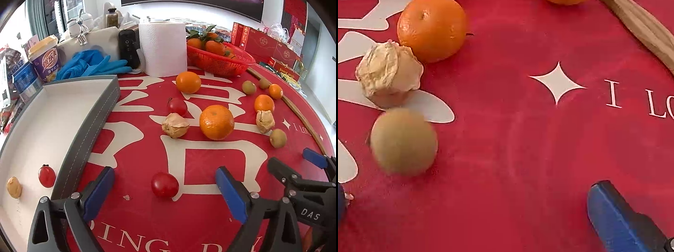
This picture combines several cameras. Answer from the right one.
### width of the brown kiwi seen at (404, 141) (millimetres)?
27

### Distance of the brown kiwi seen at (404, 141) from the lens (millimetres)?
106

